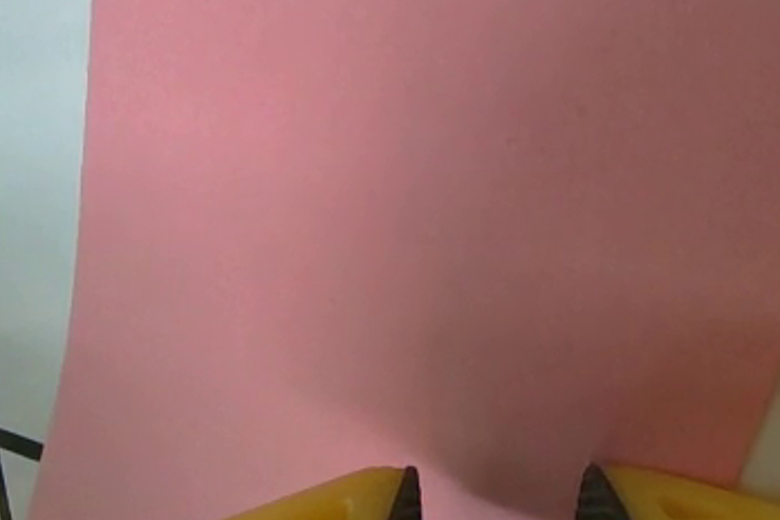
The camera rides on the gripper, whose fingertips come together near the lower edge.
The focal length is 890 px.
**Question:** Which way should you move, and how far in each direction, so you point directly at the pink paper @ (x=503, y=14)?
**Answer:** 0.1 cm left / 4.9 cm up

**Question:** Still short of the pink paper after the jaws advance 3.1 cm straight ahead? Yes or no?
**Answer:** no

